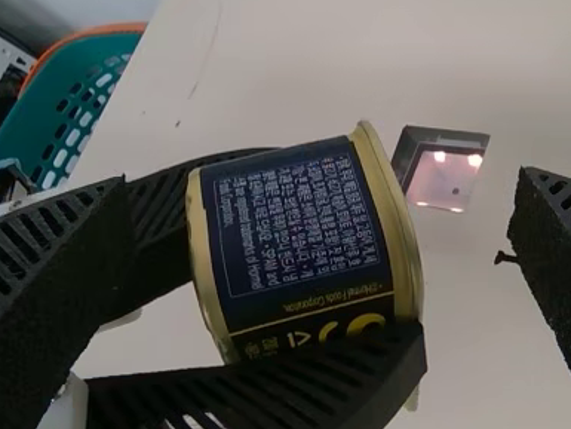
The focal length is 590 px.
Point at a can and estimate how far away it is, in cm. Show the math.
Pixel: (306, 254)
Endpoints: (194, 270), (408, 215)
Size in the image = √((408 - 194)² + (270 - 215)²) = 221 px
True size ≈ 4.9 cm
Depth = focal length · true size / size in the image = 590 · 4.9 / 221 = 13.1 cm
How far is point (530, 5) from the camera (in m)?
0.371
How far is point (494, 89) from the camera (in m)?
0.360
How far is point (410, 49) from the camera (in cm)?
40.8
